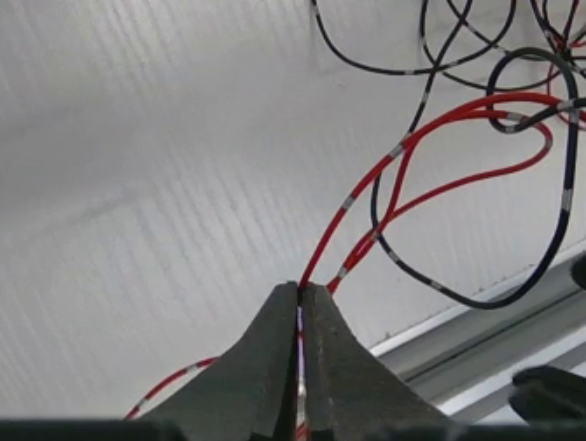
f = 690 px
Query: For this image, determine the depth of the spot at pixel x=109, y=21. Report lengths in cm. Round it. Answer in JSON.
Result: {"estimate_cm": 21}
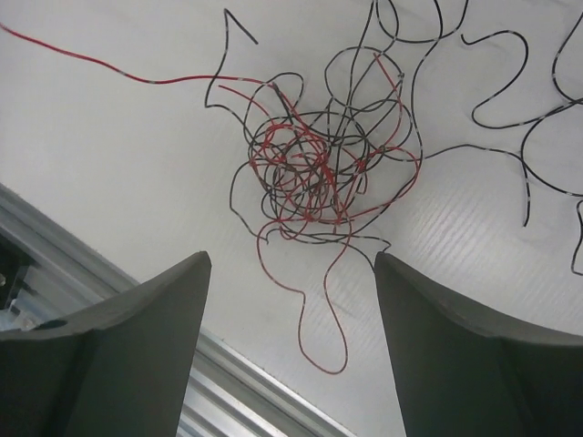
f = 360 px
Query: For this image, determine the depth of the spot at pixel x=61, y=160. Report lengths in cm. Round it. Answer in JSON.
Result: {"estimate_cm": 34}
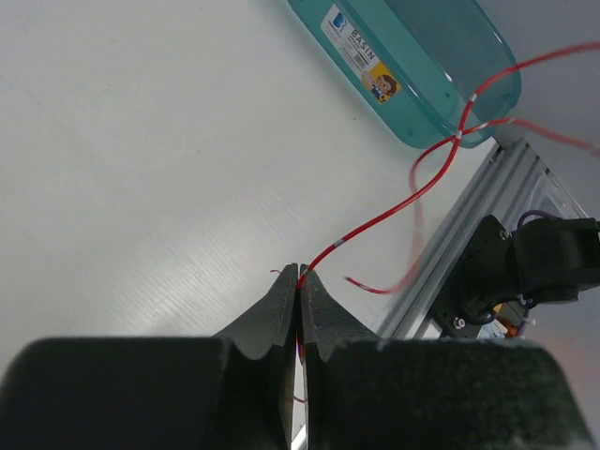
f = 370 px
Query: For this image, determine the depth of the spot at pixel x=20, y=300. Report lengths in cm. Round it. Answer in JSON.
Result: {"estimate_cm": 28}
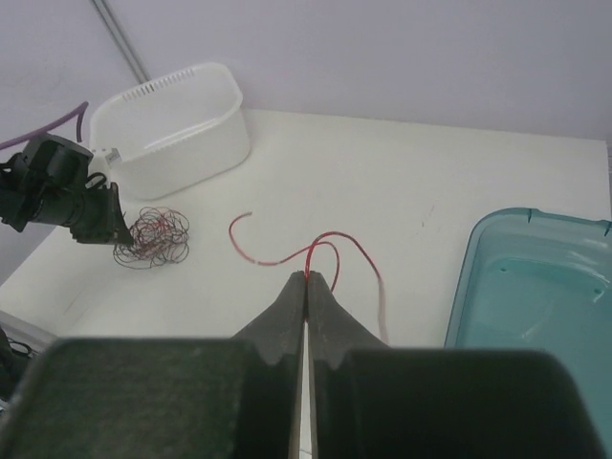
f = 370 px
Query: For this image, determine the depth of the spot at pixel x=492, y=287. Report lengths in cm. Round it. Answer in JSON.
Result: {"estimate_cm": 58}
